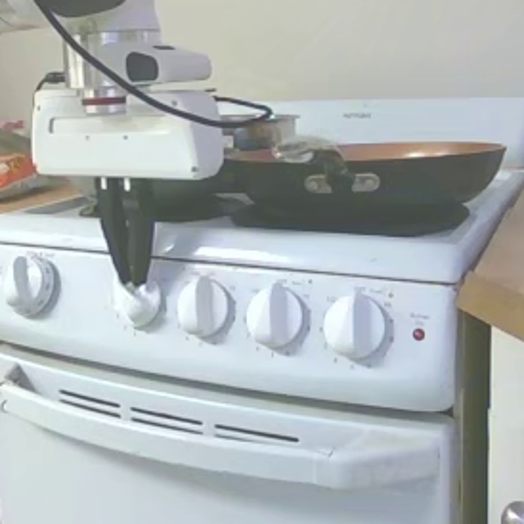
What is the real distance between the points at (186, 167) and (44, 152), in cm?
16.6
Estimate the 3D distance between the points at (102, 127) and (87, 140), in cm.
2.1
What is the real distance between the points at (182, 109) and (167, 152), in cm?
4.2
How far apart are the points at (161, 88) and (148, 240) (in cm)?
15.0
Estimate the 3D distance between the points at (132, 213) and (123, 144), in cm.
6.2
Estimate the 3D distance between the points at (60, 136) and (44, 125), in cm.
2.2
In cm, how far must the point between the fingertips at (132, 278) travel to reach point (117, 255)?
2.7
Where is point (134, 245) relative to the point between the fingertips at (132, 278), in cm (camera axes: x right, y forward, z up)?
0.4, -2.0, 3.2
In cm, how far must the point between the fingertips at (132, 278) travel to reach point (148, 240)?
3.9
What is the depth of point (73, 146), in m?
0.686
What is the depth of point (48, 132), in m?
0.702
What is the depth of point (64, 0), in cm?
55.0
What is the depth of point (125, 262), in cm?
67.8
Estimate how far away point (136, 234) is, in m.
0.669
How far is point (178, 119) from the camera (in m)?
0.610
